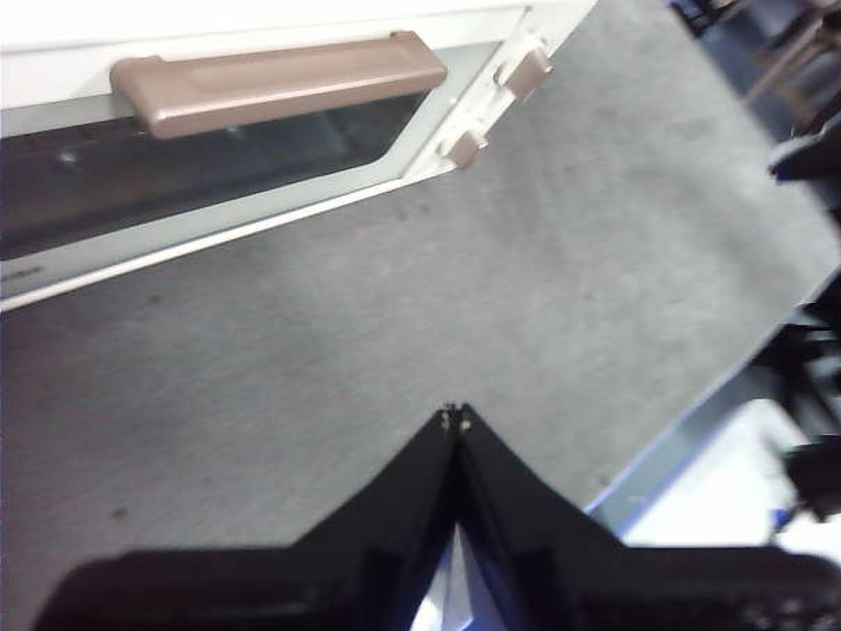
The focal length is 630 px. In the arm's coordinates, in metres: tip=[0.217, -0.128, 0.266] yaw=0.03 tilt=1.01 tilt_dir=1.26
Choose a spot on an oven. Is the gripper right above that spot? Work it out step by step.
Oven: at (264, 89)
Going straight down, the gripper lands at: (217, 606)
Error right in the picture ≈ -0.047 m (measured in the arm's xy plane; from this camera angle, the point appears right of the landing spot)
Error up in the picture ≈ 0.144 m
Picture right, in the arm's axes = (cos(yaw), sin(yaw)) = (cos(0.03), sin(0.03)) = (1.000, 0.030)
Picture up, in the arm's axes = (-sin(yaw), cos(yaw)) = (-0.030, 1.000)
Move = error right * picture right + error up * picture up = -0.047 * (1.000, 0.030) + 0.144 * (-0.030, 1.000) = (-0.051, 0.143) m
Target = tip + move = (0.217, -0.128) + (-0.051, 0.143) = (0.166, 0.015) m
Distance to move = sqrt((-0.051)^2 + 0.143^2) = 0.152 m
Lined up (within 0.02 m)? 0.152 >= 0.02, so no
